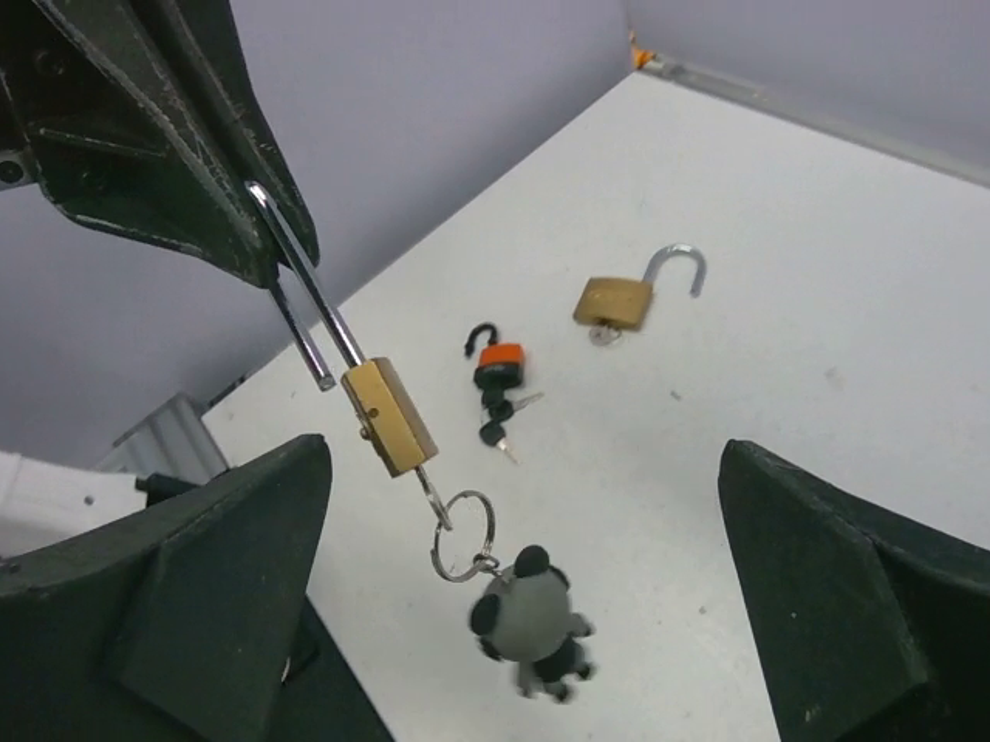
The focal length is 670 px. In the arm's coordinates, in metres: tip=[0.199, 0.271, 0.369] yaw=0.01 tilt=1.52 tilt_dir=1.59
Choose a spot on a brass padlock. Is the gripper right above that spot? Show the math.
Brass padlock: at (389, 415)
Where the gripper would land: (697, 725)
Gap right in the picture: about -0.026 m
Gap up in the picture: about 0.005 m
Picture right, in the arm's axes = (cos(yaw), sin(yaw)) = (cos(0.01), sin(0.01)) = (1.000, 0.010)
Picture up, in the arm's axes = (-sin(yaw), cos(yaw)) = (-0.010, 1.000)
Move = gap right * picture right + gap up * picture up = -0.026 * (1.000, 0.010) + 0.005 * (-0.010, 1.000) = (-0.026, 0.005) m
New position = tip + move = (0.199, 0.271) + (-0.026, 0.005) = (0.173, 0.276) m
Distance to move = sqrt((-0.026)^2 + 0.005^2) = 0.026 m
Lined up (within 0.02 m)? 0.026 >= 0.02, so no
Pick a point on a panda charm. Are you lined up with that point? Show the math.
Panda charm: at (532, 619)
Where the gripper would land: (697, 725)
Gap right in the picture: about -0.013 m
Gap up in the picture: about -0.021 m (as if seen from straight overhead; perspective puts the point's pixel above the landing spot)
Picture right, in the arm's axes = (cos(yaw), sin(yaw)) = (cos(0.01), sin(0.01)) = (1.000, 0.010)
Picture up, in the arm's axes = (-sin(yaw), cos(yaw)) = (-0.010, 1.000)
Move = gap right * picture right + gap up * picture up = -0.013 * (1.000, 0.010) + (-0.021) * (-0.010, 1.000) = (-0.013, -0.021) m
New position = tip + move = (0.199, 0.271) + (-0.013, -0.021) = (0.186, 0.250) m
Distance to move = sqrt((-0.013)^2 + (-0.021)^2) = 0.025 m
Lined up (within 0.02 m)? 0.025 >= 0.02, so no
